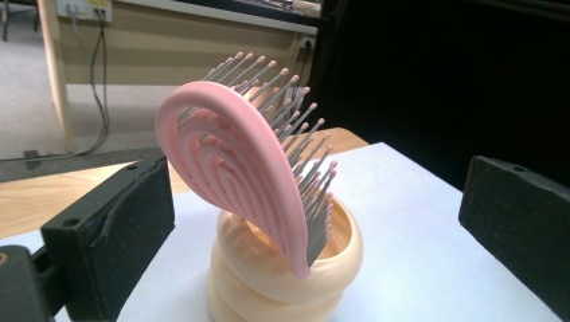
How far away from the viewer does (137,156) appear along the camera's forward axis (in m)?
1.515

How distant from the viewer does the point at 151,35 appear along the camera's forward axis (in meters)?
1.301

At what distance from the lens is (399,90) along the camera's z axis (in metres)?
1.269

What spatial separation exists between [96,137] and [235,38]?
920mm

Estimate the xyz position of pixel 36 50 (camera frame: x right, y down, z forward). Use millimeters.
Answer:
(-1960, -877, 2289)

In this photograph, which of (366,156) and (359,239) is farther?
(366,156)

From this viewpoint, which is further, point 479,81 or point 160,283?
point 479,81

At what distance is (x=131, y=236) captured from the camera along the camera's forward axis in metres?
0.070

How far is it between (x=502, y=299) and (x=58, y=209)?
48.0 cm

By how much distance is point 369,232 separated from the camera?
36.0cm

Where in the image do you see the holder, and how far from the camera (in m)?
(282, 282), 0.170 m

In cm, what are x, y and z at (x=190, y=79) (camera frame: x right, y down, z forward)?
(-50.0, -42.9, 153.6)

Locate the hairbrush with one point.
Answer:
(229, 175)

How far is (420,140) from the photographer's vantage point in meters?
1.234

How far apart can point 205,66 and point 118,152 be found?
2.076 ft

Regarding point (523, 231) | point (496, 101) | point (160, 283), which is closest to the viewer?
point (523, 231)

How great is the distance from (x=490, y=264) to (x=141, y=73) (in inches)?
58.03

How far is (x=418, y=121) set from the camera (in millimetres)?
1227

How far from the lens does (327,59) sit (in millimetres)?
1405
